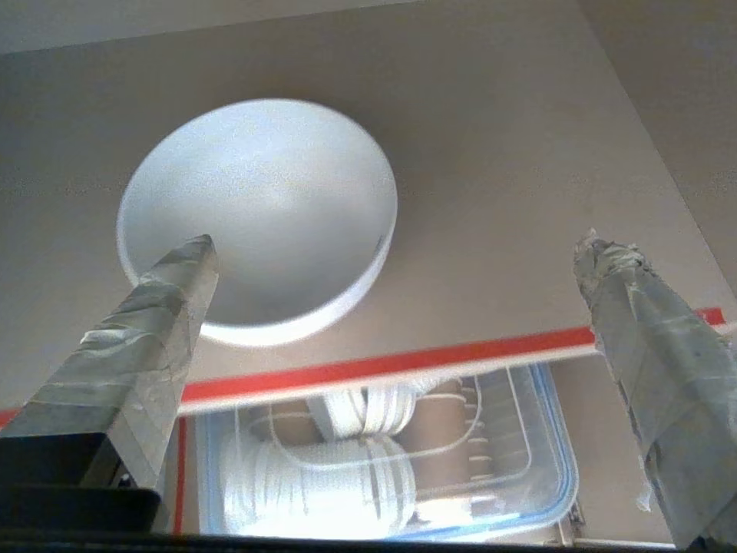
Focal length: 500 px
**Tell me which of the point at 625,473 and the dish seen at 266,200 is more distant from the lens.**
point at 625,473

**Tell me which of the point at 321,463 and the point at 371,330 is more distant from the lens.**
point at 321,463

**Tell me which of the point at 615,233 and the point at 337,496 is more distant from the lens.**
point at 337,496

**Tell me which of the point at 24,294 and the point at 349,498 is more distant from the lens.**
point at 349,498

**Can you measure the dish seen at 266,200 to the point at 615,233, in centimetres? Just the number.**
19.3

